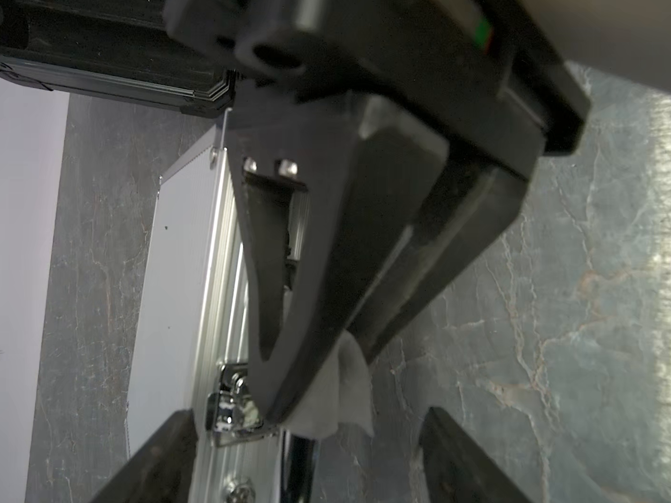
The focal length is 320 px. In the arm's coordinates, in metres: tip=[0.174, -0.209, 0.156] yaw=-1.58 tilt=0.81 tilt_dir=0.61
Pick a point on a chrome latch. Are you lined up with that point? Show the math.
Chrome latch: pixel (231, 409)
Going straight down, the gripper lands at: (302, 427)
Gap right in the image ≈ -0.025 m
Gap up in the image ≈ 0.002 m
Image right, in the arm's axes = (cos(yaw), sin(yaw)) = (cos(-1.58), sin(-1.58)) = (-0.009, -1.000)
Image up, in the arm's axes = (-sin(yaw), cos(yaw)) = (1.000, -0.009)
Move = gap right · image right + gap up · image up = -0.025 · (-0.009, -1.000) + 0.002 · (1.000, -0.009) = (0.002, 0.025) m
Target = tip + move = (0.174, -0.209) + (0.002, 0.025) = (0.176, -0.184) m
Length of the move = √(0.002² + 0.025²) = 0.025 m
Lined up (within 0.02 m)? 0.025 ≥ 0.02, so no
